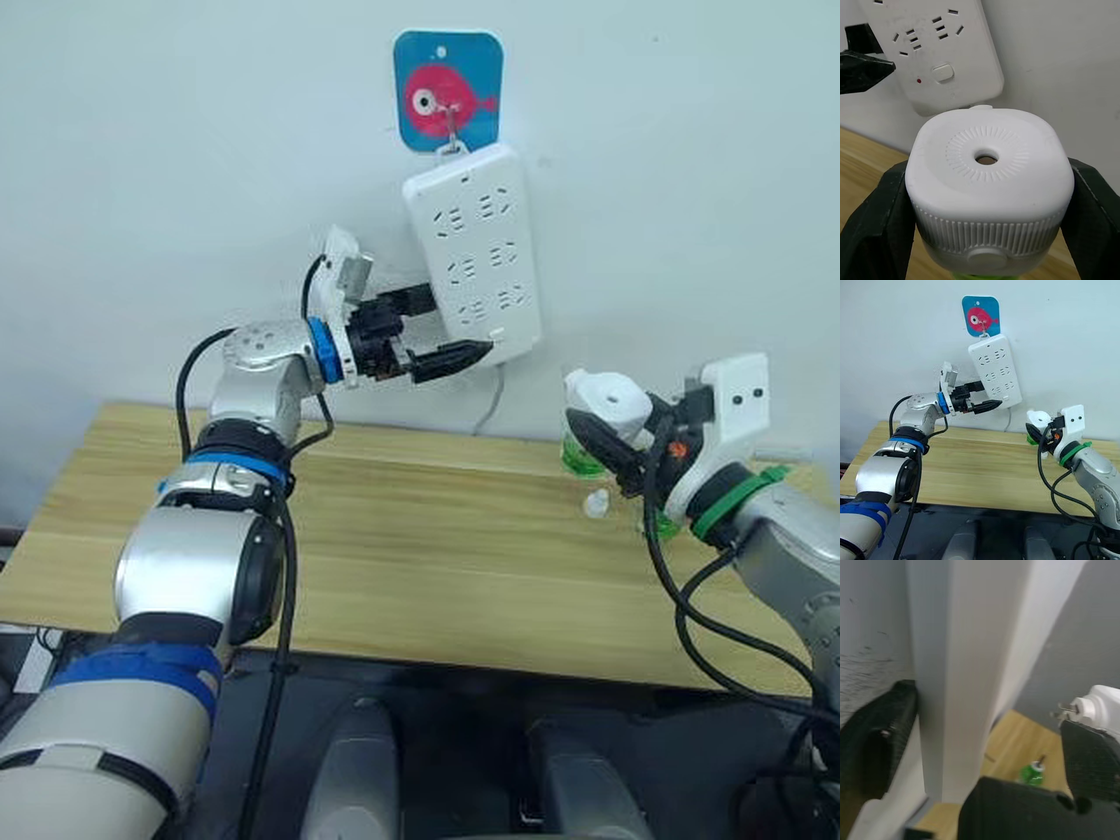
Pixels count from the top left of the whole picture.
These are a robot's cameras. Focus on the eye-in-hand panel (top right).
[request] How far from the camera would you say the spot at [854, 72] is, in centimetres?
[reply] approx. 15.4 centimetres
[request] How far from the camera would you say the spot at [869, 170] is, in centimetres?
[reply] approx. 41.9 centimetres
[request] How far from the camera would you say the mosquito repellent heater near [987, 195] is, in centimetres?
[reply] approx. 6.6 centimetres
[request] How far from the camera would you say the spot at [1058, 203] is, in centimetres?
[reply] approx. 6.7 centimetres
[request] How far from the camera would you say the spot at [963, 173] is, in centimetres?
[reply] approx. 7.3 centimetres
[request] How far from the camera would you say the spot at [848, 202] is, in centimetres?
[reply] approx. 37.0 centimetres
